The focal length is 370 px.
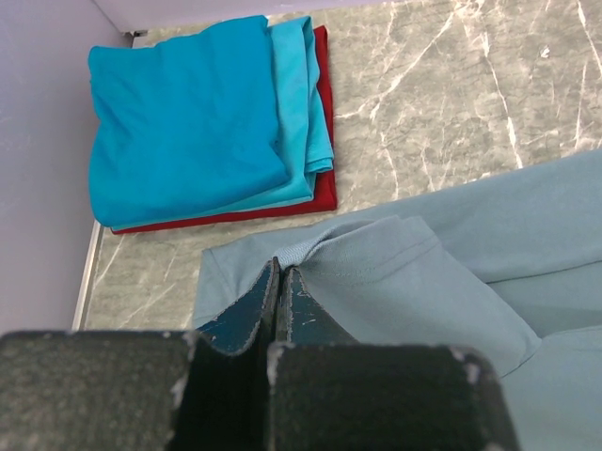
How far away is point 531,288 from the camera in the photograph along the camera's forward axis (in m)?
0.336

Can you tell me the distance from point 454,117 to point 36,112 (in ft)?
1.543

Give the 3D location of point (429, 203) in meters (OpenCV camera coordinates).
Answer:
(0.131, -0.025, 0.371)

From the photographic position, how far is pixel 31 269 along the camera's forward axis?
1.355ft

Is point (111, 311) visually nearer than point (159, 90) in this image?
No

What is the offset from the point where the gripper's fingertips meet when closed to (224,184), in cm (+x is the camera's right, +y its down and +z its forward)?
(-6.4, -5.8, 19.3)

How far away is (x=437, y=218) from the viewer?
1.203 feet

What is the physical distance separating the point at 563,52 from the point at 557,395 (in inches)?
13.53

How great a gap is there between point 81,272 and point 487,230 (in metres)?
0.491

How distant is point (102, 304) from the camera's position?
0.426 meters

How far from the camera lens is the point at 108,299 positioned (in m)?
0.426

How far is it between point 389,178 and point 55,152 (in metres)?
0.398

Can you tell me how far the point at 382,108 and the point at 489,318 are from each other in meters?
0.249

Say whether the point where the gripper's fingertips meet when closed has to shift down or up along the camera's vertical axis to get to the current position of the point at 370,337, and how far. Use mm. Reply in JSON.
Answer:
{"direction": "down", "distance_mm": 59}

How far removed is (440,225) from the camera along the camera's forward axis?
36.5 cm

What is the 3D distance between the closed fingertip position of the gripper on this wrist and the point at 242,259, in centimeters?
25.7

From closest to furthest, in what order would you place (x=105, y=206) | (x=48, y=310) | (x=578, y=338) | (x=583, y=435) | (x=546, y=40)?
1. (x=583, y=435)
2. (x=578, y=338)
3. (x=105, y=206)
4. (x=546, y=40)
5. (x=48, y=310)

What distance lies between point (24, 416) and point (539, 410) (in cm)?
37.6

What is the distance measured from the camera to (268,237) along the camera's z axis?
39.9cm

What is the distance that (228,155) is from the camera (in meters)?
0.348

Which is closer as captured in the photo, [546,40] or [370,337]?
[370,337]

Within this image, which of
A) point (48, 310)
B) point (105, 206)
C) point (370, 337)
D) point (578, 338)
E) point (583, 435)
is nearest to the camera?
point (370, 337)

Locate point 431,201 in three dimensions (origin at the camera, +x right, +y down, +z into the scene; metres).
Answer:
(0.133, -0.027, 0.371)

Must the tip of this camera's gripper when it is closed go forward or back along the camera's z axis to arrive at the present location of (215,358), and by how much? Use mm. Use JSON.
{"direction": "back", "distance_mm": 109}

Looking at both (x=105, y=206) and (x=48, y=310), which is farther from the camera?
(x=48, y=310)

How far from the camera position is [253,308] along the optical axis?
94mm

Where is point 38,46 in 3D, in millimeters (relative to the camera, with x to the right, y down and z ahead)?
(-302, -210, 420)
